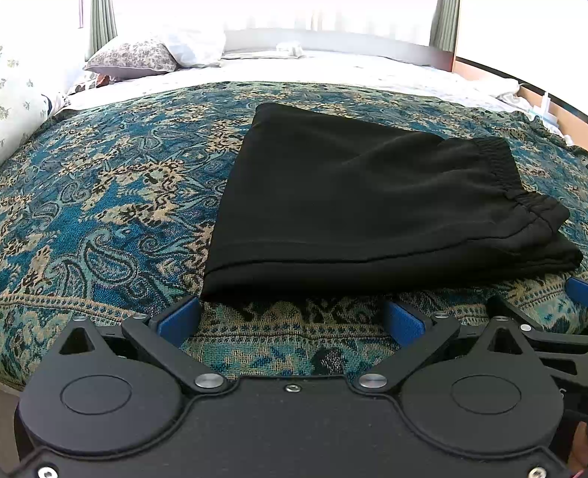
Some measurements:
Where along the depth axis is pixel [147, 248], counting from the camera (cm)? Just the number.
17.7
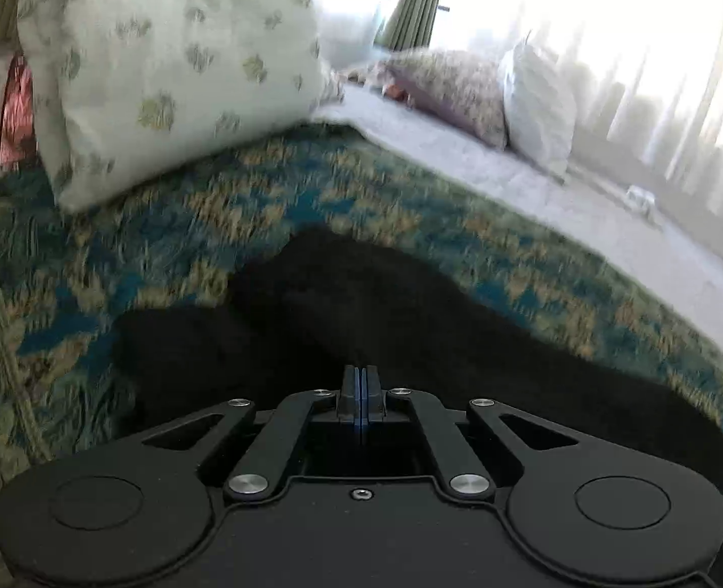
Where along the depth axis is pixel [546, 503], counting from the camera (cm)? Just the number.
5.1
